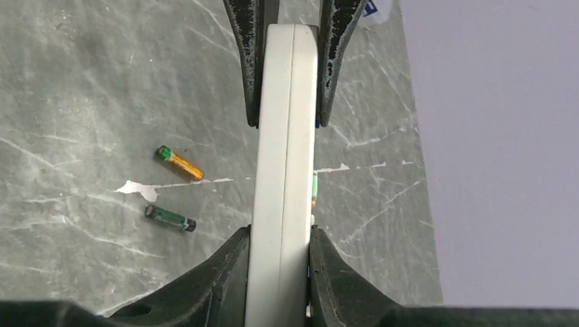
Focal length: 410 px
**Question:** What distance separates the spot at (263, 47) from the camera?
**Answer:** 15cm.

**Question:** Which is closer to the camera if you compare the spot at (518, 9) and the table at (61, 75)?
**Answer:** The table at (61, 75).

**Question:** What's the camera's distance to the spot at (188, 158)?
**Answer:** 35cm.

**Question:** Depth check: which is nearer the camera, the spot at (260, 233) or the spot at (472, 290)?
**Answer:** The spot at (260, 233).

